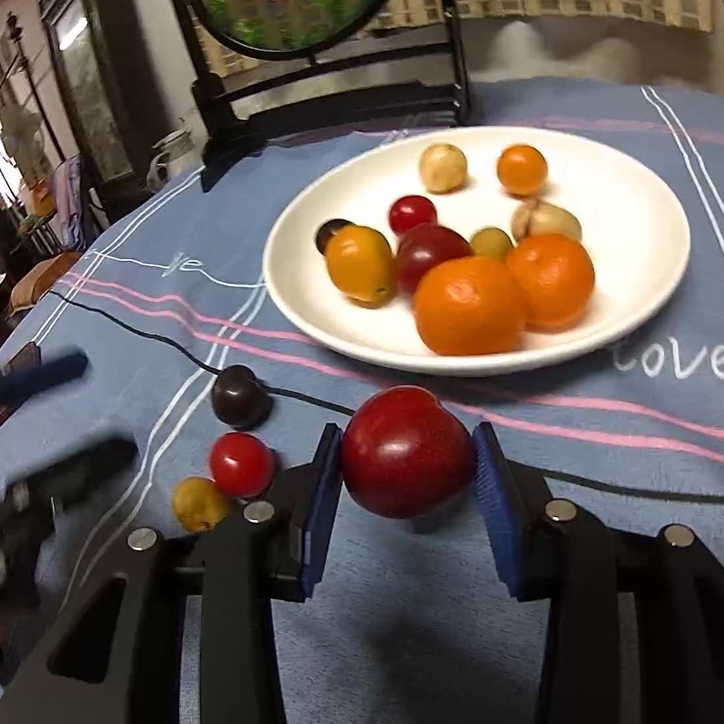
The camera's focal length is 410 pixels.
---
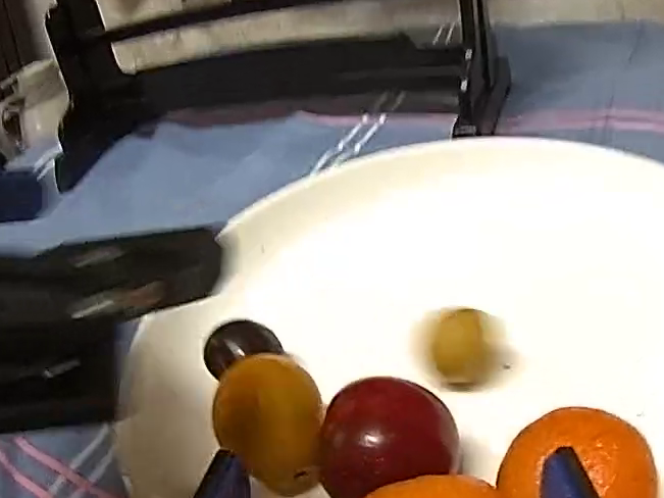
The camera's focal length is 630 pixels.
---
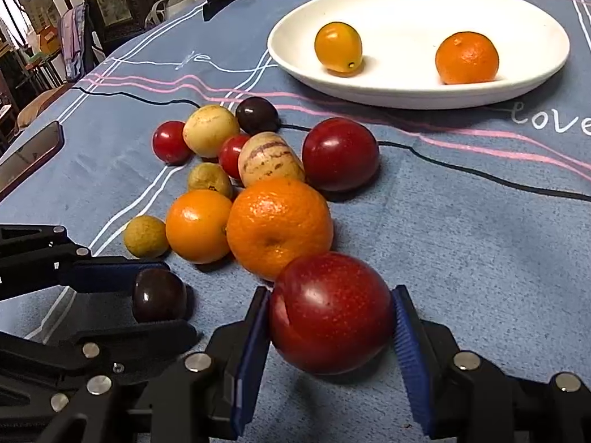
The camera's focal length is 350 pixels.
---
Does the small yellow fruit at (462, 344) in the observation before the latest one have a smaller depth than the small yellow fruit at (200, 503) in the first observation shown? Nope.
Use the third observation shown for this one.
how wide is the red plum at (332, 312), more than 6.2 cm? Nope.
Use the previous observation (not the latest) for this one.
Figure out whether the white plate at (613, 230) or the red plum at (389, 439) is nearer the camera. The red plum.
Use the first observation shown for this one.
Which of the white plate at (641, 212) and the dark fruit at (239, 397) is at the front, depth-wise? The dark fruit.
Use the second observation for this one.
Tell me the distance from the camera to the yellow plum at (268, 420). 18.5 cm.
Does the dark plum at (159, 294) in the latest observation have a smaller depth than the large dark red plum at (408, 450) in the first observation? Nope.
